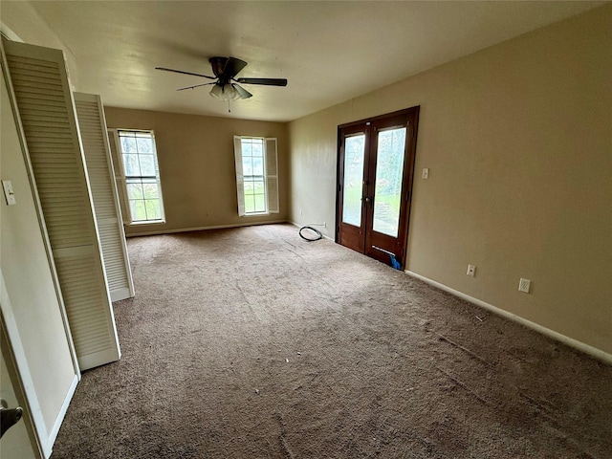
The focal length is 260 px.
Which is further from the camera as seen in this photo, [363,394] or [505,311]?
[505,311]

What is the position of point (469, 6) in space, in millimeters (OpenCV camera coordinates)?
(1107, -1516, 1742)

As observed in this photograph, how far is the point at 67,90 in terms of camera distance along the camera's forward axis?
147cm

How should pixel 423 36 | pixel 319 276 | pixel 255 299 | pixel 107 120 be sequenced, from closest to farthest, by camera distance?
pixel 423 36 → pixel 255 299 → pixel 319 276 → pixel 107 120

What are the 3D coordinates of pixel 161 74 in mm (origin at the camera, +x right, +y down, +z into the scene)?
(-1701, -1824, 3012)

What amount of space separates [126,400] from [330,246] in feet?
11.6

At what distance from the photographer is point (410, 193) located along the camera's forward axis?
10.5 feet

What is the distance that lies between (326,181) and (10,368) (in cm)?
449

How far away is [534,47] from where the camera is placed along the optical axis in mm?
2012

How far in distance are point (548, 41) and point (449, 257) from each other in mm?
1969

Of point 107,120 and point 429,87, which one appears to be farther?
point 107,120

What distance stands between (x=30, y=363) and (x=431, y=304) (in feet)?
9.69

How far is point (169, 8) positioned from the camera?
1790 millimetres

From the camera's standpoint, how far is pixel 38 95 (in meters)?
1.39

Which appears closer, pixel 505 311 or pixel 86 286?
pixel 86 286

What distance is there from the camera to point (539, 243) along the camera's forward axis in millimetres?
2131

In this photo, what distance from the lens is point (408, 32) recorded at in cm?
208

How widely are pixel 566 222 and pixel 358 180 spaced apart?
2539 mm

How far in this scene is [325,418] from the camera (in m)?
1.43

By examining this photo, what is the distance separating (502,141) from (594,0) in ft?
3.08

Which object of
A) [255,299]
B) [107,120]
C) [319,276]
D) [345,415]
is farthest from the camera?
[107,120]

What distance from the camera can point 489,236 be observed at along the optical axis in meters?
2.47

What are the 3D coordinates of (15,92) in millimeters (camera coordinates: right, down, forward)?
(-1498, -708, 1324)
